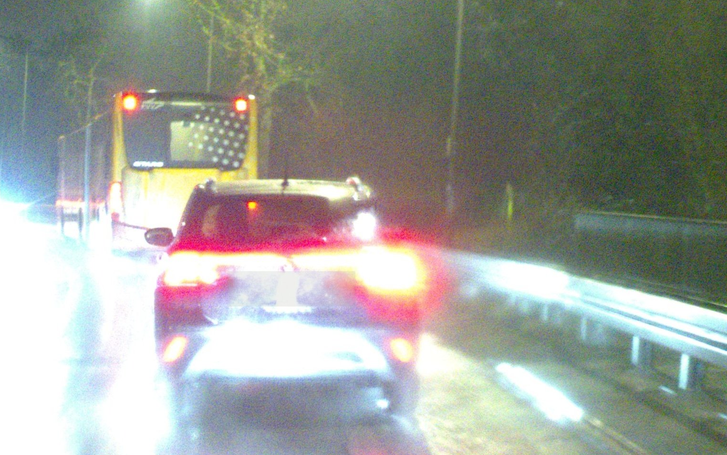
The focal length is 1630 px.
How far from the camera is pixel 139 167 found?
26.9 meters

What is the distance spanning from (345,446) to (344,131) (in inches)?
71.0

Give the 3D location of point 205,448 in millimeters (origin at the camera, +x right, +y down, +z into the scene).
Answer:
(-896, 1239, 9271)

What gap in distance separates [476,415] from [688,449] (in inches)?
58.0

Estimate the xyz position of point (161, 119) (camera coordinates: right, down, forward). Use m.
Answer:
(-3.33, -1.77, 26.94)

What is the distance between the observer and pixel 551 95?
106 feet

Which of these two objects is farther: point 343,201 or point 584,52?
point 584,52

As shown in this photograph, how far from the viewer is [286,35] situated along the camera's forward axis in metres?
39.0

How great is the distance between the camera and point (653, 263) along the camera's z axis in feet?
70.9

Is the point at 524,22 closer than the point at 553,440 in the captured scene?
No

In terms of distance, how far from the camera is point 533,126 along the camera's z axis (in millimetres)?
31395

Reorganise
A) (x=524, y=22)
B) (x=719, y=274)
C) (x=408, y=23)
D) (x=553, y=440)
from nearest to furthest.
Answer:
(x=553, y=440)
(x=719, y=274)
(x=524, y=22)
(x=408, y=23)

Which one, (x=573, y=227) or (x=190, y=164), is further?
(x=573, y=227)

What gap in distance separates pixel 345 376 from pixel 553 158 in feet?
72.4

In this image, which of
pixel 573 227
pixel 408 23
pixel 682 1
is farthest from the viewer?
pixel 408 23

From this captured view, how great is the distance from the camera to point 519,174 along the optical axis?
103 feet

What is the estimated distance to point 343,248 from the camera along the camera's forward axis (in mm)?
9644

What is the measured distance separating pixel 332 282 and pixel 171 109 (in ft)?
58.1

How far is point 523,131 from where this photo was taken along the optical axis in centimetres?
3147

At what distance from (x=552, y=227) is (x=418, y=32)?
21674 millimetres

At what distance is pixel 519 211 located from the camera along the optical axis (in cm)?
3155

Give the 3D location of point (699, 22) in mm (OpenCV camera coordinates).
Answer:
(4288, -2600, 20852)

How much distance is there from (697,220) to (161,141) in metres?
9.93
